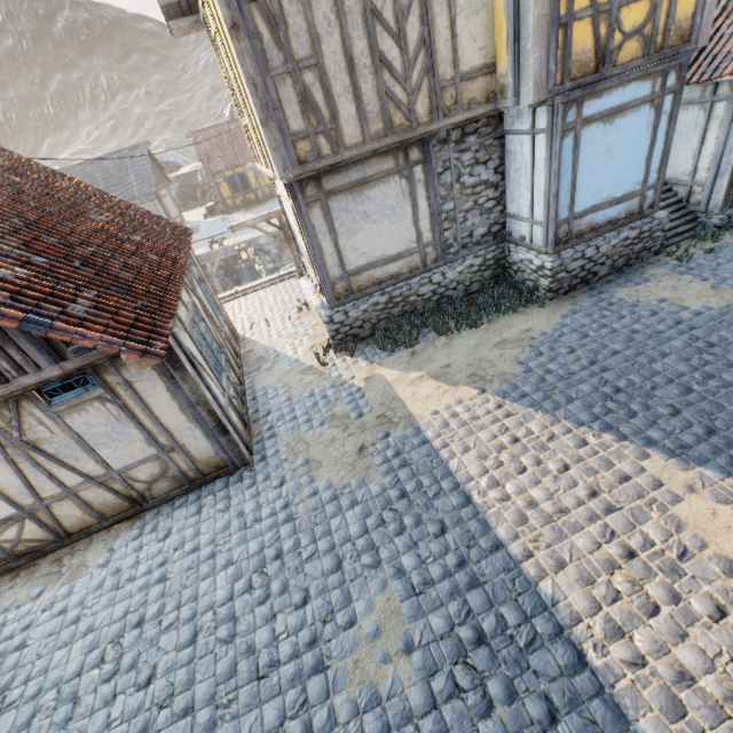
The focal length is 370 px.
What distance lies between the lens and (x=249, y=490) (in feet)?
20.8

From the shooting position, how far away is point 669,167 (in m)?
9.77

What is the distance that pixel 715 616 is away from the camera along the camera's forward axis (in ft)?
11.9

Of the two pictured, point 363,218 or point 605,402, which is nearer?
point 605,402

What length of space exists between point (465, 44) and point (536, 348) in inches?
226

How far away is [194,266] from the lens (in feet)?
30.1

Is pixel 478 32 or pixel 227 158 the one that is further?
pixel 227 158

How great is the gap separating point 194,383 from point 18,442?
2.47 m

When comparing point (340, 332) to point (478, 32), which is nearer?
point (478, 32)

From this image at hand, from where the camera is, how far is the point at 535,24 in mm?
5984

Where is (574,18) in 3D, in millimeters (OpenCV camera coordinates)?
(3463, -5791, 6105)

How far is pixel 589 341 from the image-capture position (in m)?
7.23

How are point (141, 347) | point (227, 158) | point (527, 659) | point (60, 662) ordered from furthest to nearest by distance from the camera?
point (227, 158), point (60, 662), point (141, 347), point (527, 659)

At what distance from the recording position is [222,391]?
681 cm

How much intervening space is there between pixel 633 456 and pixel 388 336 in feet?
17.7

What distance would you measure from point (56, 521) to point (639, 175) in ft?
43.2

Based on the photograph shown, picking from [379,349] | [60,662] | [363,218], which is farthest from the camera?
[379,349]

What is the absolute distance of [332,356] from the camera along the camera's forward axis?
9078 millimetres

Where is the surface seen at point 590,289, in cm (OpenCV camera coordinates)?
(529, -183, 866)

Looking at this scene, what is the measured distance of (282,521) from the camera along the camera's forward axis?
5.70 m

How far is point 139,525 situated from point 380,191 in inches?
312

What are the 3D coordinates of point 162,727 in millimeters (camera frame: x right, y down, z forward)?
(-2236, 3951, 4008)

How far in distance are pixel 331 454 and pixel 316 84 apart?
6.30 meters
